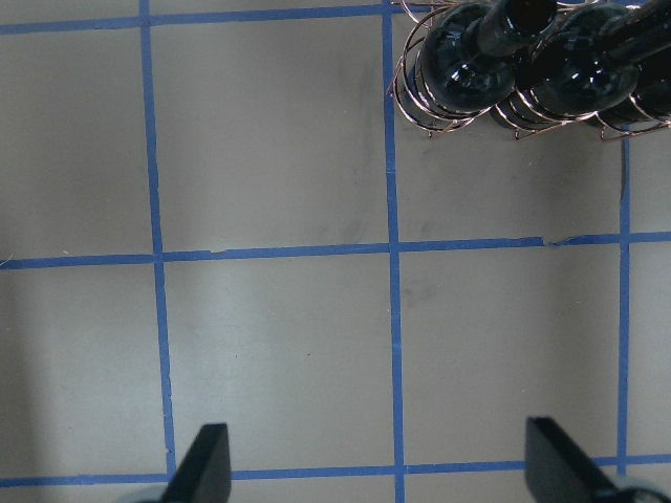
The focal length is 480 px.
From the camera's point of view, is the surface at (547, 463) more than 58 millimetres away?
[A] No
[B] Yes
B
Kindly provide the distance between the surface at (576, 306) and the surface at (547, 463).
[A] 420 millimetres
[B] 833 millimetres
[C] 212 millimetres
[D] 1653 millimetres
A
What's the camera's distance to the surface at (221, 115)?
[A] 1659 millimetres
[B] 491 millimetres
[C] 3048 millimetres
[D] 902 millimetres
B
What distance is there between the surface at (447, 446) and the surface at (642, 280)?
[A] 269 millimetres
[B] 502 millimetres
A
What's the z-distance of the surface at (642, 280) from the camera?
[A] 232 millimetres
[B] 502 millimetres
B
